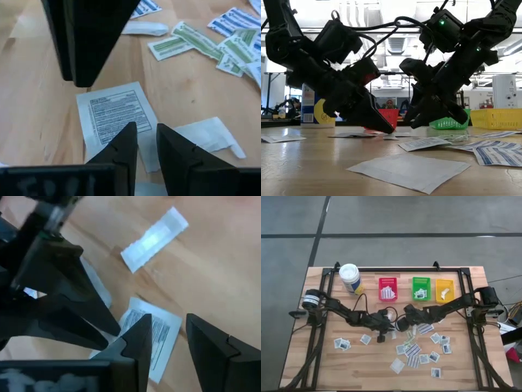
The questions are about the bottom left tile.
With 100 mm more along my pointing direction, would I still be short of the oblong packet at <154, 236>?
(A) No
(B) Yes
(A) No
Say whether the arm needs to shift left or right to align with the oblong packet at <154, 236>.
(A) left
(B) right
(A) left
